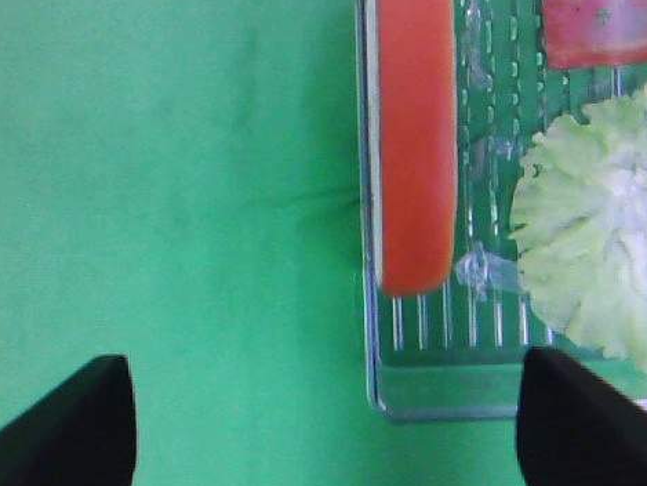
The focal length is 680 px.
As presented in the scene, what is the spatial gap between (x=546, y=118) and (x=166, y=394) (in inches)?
8.07

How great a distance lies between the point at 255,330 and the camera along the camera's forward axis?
0.298 meters

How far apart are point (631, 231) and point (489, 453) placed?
114mm

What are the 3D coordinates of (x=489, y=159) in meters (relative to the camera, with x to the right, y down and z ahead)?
(0.073, -0.037, 0.297)

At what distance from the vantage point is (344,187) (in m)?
0.297

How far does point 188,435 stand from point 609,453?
23.7 centimetres

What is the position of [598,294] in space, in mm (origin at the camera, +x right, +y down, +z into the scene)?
(116, 22, 291)

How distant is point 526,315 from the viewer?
0.301 m

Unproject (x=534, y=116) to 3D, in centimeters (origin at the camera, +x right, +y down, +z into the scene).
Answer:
(9.2, -5.5, 29.7)

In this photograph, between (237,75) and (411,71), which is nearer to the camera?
(411,71)

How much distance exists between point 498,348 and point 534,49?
0.132 m

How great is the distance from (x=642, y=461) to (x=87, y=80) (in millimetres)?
268

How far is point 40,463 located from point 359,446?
23.2cm

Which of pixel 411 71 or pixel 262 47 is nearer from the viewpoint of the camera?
pixel 411 71

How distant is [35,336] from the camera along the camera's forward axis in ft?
0.970

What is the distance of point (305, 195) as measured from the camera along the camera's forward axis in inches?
11.66

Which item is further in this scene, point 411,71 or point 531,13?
point 531,13

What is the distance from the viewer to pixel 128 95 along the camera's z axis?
0.292m

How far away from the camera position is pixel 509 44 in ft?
0.971

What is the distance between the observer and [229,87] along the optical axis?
0.293m

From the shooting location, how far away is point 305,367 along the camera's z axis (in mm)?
300
